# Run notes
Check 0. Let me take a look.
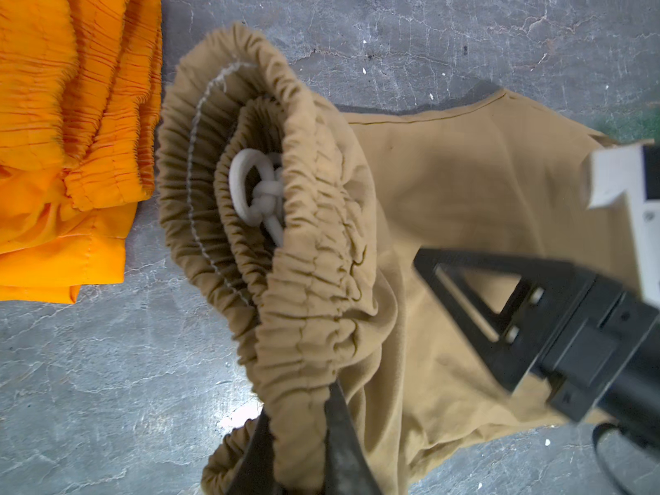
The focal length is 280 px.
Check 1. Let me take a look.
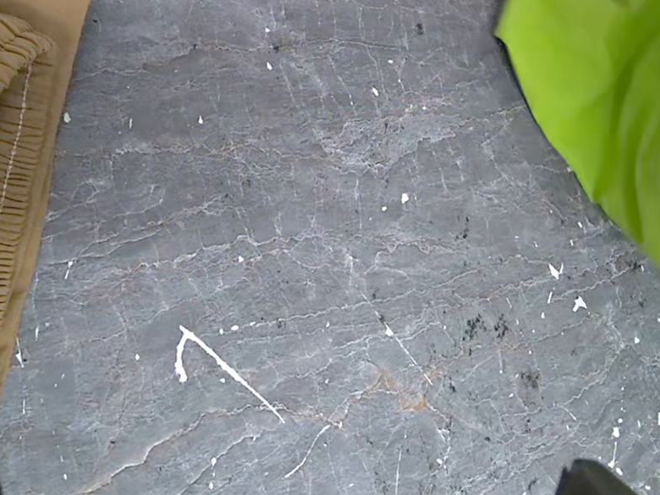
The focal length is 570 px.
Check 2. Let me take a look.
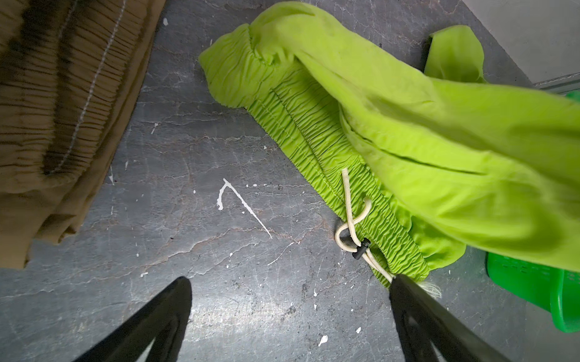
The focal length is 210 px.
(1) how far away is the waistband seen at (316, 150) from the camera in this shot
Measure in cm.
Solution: About 20.0 cm
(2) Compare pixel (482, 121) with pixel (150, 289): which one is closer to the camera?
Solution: Pixel (150, 289)
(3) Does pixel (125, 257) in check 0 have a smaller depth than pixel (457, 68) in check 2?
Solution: Yes
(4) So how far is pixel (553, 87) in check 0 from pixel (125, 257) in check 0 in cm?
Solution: About 45.7 cm
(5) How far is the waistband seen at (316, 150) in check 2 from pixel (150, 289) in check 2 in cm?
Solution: About 17.1 cm
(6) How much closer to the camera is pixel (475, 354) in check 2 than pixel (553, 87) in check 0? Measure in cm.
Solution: 27.9 cm
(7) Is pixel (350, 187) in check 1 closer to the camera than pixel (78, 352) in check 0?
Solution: No
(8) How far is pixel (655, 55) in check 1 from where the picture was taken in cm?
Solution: About 36.8 cm
